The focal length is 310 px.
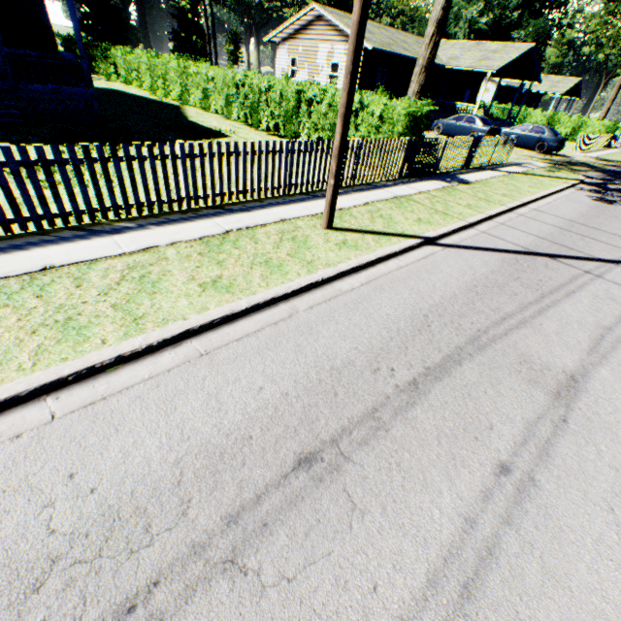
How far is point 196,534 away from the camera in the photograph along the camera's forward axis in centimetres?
214

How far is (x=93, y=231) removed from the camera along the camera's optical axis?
5.16m

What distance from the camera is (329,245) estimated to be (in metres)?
5.80

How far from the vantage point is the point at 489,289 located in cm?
539

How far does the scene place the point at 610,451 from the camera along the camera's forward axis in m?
3.05

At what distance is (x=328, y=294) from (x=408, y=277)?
1.63 meters

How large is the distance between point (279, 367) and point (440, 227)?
18.7 feet

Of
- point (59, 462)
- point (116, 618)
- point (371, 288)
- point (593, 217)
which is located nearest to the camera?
point (116, 618)

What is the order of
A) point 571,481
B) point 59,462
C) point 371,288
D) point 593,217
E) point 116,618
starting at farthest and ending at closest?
point 593,217 > point 371,288 > point 571,481 > point 59,462 > point 116,618

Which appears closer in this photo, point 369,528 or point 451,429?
point 369,528

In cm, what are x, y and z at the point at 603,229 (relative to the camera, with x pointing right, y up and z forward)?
(853, 236, 905)

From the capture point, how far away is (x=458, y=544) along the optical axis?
2264mm

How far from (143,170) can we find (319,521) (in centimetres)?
609

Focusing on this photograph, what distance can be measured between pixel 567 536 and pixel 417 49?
113 ft

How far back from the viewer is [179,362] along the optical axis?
333 cm

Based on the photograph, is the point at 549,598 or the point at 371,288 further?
the point at 371,288

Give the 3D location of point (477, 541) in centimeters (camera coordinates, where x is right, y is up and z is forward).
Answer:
(124, -171, 229)

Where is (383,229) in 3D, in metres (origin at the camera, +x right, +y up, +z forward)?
(1.59, 1.76, 6.75)

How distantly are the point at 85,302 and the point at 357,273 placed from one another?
389cm

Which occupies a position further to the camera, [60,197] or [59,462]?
[60,197]

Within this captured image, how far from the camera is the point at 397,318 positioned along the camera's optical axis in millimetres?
4402

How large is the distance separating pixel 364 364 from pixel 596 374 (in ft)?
9.93

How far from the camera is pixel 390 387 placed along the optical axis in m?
3.38
